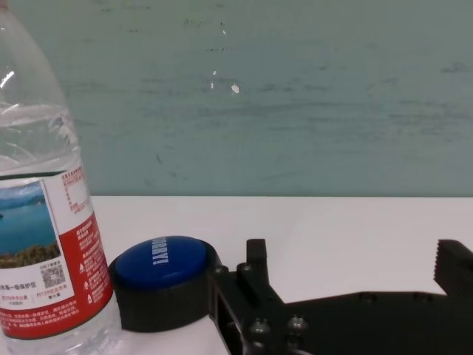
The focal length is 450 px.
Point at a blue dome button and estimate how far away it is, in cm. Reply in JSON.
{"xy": [165, 262], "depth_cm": 30.5}
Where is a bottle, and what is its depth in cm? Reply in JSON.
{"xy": [60, 308], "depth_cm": 23.7}
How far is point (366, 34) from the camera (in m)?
0.435
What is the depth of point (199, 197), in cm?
53.5
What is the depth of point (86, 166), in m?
0.574
